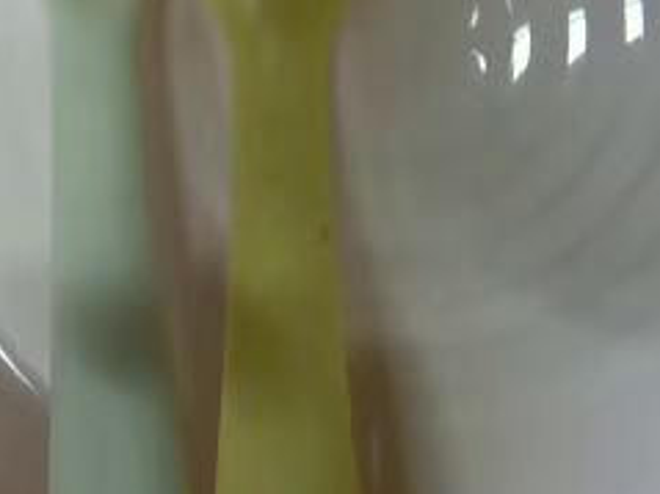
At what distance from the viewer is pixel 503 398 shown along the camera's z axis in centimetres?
13.7

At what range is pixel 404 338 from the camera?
0.447 feet

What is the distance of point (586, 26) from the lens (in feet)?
0.41

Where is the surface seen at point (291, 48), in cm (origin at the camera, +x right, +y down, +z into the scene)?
(-0.5, -2.6, 11.6)

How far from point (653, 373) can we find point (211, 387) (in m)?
0.06

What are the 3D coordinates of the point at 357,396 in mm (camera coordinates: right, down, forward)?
(4, 23, 140)

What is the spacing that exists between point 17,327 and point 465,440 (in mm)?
70

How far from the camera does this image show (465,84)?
0.417 feet

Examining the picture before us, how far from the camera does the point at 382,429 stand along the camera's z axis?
0.461 ft

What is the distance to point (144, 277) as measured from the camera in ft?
0.40

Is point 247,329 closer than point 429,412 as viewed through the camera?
Yes

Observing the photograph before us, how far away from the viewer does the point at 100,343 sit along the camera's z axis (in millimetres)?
120

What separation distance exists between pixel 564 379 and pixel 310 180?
0.156 ft

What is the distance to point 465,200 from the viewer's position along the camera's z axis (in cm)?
13.1

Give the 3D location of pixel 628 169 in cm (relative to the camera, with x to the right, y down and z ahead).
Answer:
(3.9, -1.0, 12.8)

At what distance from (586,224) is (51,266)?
0.244 feet

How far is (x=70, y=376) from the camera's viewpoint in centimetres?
12.0

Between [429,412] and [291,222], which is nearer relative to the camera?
[291,222]

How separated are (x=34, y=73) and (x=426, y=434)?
8.0cm
